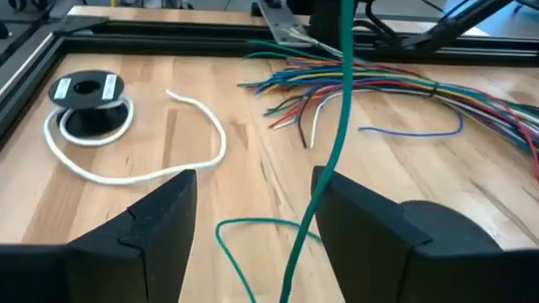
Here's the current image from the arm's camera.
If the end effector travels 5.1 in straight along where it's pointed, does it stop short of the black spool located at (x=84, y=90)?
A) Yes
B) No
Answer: A)
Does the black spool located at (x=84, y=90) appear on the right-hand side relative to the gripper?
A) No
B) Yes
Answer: A)
